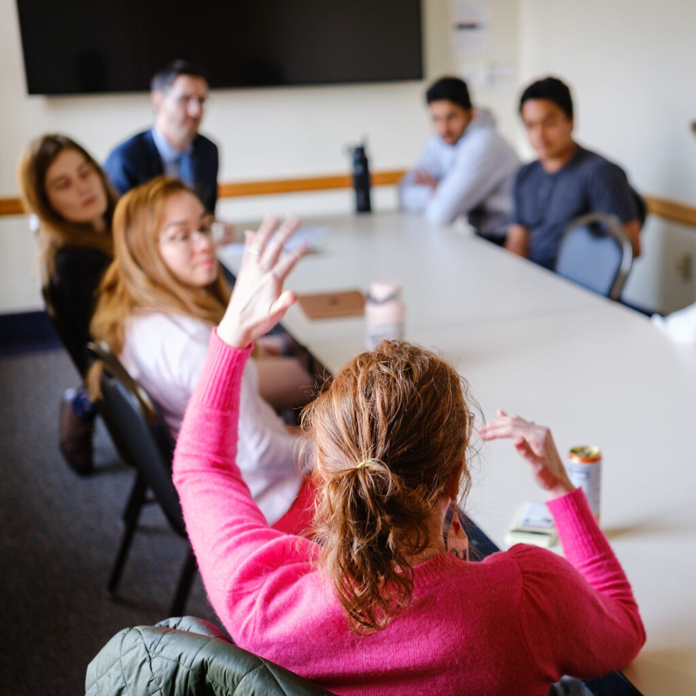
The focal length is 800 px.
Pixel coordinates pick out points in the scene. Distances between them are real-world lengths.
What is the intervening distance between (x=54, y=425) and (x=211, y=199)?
120cm

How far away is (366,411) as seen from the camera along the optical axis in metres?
0.80

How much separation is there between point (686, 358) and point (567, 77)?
321 centimetres

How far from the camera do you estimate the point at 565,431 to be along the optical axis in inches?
60.6

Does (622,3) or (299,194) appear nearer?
(622,3)

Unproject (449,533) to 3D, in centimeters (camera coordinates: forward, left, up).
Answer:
(90, -11, -21)

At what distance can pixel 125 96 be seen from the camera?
14.8ft

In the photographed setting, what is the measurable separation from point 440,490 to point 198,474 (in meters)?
0.37

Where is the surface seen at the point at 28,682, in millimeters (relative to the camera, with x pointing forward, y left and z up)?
(1906, 756, -793)

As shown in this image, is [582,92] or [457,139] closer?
[457,139]

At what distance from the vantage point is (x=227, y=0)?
4.41 m

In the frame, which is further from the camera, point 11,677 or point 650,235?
point 650,235

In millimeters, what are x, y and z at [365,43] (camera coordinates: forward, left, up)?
(4695, -101, 1775)

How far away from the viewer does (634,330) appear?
207 centimetres

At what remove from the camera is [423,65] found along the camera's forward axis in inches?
190

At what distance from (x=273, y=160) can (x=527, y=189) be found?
2.02m

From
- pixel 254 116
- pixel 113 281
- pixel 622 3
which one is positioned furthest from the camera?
pixel 254 116

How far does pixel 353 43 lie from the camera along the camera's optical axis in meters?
4.68

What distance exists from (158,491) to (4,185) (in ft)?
10.9

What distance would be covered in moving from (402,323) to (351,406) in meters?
1.12

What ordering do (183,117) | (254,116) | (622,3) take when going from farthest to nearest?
(254,116) > (622,3) > (183,117)

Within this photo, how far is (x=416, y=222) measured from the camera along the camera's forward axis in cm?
365

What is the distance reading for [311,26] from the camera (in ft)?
15.1
